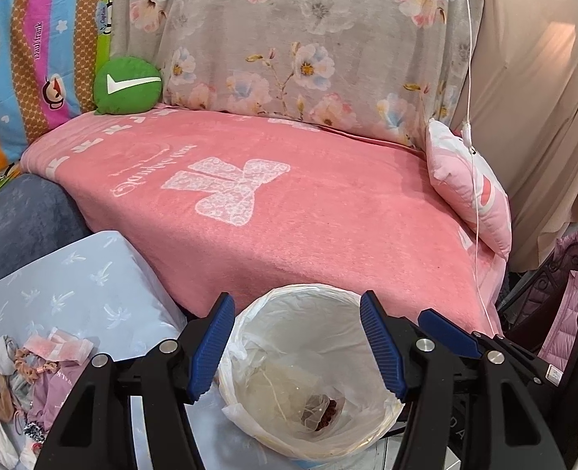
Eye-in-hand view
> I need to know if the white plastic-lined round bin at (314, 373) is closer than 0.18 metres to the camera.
nope
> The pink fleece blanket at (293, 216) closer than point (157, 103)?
yep
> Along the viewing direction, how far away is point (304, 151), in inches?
around 27.4 inches
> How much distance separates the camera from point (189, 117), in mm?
around 847 millimetres
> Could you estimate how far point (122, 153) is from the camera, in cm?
around 57.6 centimetres
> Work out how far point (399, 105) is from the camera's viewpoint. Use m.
around 0.748 metres
